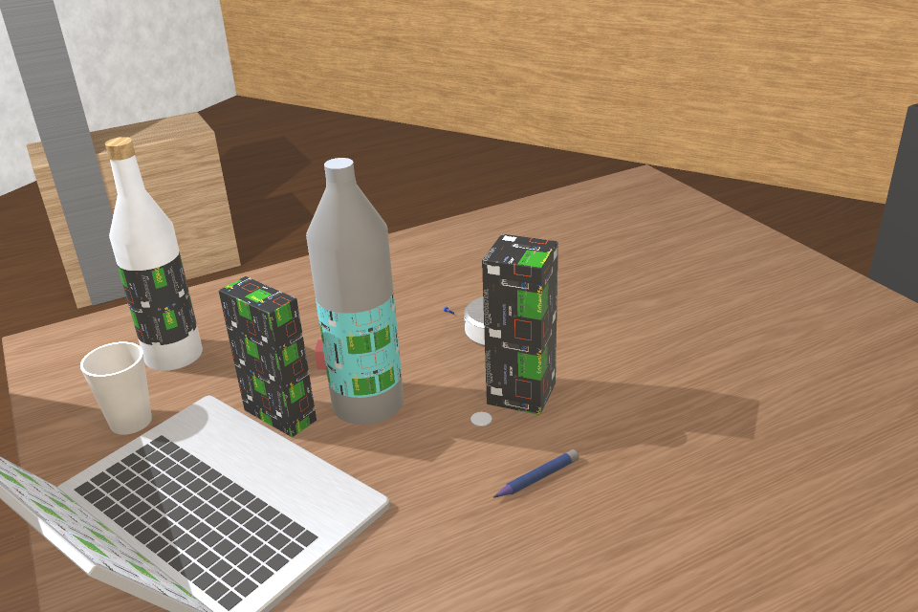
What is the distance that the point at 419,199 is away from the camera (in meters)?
3.484

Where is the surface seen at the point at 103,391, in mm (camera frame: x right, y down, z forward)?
(-403, 97, 990)

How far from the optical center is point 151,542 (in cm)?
86.6

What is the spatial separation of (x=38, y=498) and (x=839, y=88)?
311.4cm

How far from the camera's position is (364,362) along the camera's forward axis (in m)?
0.984

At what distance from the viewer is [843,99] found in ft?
10.401

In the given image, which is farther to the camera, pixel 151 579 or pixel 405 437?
pixel 405 437

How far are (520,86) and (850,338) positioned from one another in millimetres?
2879

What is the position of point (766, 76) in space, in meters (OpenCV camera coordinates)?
(1.152, -0.858, 3.271)

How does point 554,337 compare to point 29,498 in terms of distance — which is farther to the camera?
point 554,337

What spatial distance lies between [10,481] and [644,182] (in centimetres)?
116.4

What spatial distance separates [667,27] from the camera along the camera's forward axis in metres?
3.372

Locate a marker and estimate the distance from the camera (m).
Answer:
(538,473), 0.929 m

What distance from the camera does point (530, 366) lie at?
3.275 ft

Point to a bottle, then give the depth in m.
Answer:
(355, 300), 0.941 m

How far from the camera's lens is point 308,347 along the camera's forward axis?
117.4 cm

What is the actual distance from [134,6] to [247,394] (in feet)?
11.766

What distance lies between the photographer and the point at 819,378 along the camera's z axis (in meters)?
1.068

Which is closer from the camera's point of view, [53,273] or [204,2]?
[53,273]
